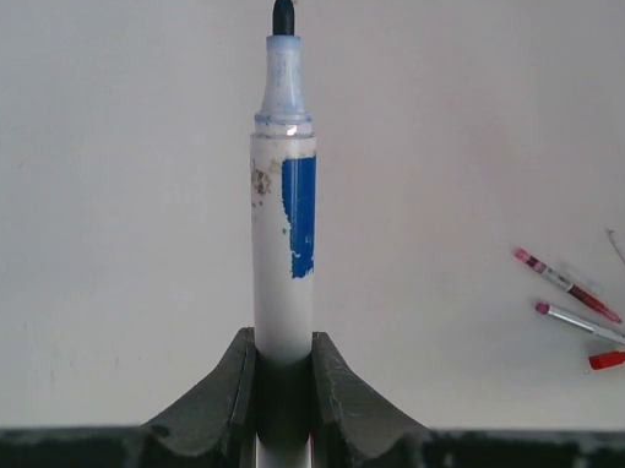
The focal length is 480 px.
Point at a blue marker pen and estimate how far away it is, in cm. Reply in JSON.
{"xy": [281, 140], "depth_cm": 10.1}
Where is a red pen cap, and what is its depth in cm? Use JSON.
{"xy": [608, 360], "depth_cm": 43.0}
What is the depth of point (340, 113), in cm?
47.6
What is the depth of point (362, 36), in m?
0.509
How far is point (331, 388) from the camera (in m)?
0.096
